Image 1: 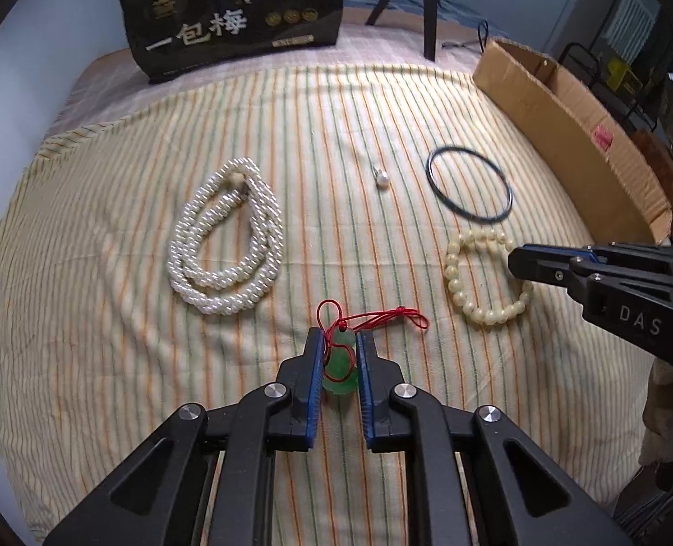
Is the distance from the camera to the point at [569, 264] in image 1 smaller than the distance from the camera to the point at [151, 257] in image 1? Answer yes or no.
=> yes
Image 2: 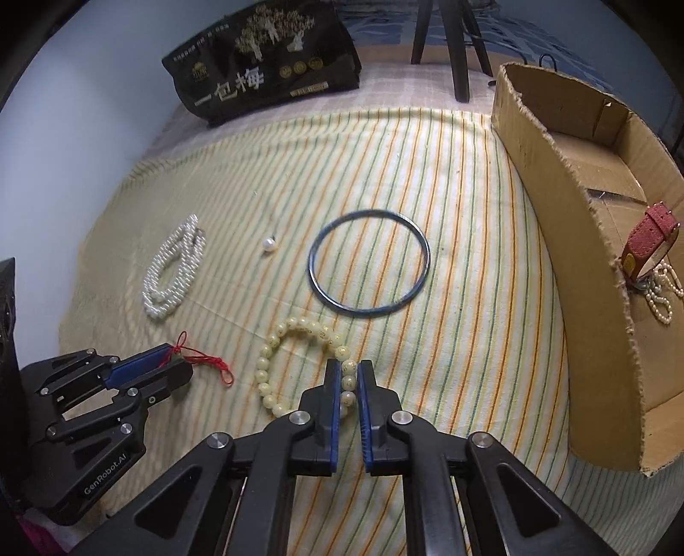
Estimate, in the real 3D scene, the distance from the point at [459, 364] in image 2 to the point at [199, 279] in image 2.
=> approx 18.6 cm
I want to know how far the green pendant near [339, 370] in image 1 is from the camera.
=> Maybe 12.1 cm.
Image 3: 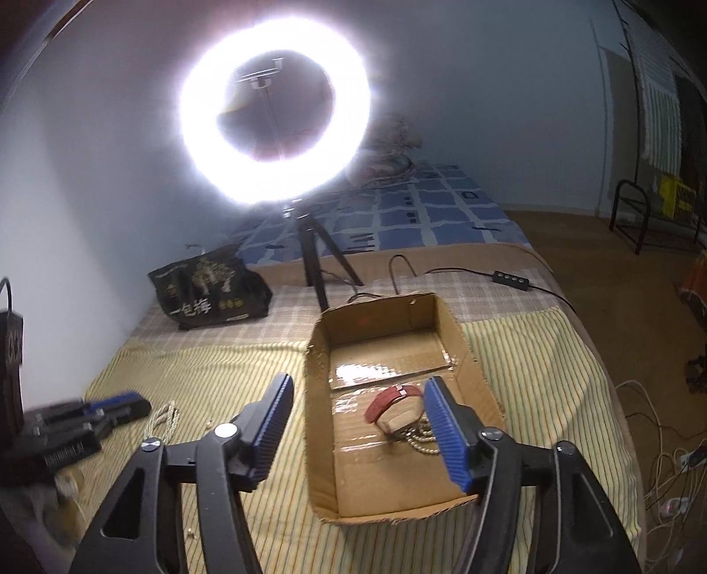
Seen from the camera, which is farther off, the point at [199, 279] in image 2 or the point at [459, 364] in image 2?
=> The farther one is the point at [199, 279] in image 2.
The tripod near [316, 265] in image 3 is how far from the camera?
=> Its depth is about 42.8 cm.
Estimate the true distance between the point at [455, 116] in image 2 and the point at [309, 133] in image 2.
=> Just about 13.4 cm.
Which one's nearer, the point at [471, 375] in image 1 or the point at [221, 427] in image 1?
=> The point at [221, 427] in image 1 is nearer the lens.
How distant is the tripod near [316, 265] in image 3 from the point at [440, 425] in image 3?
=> approx 36.3 cm
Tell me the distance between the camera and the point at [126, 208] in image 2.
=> 27.0 cm from the camera.
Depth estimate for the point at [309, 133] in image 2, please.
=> It's about 21.2 cm away.
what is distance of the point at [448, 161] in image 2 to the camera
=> It's about 16.3 cm away.
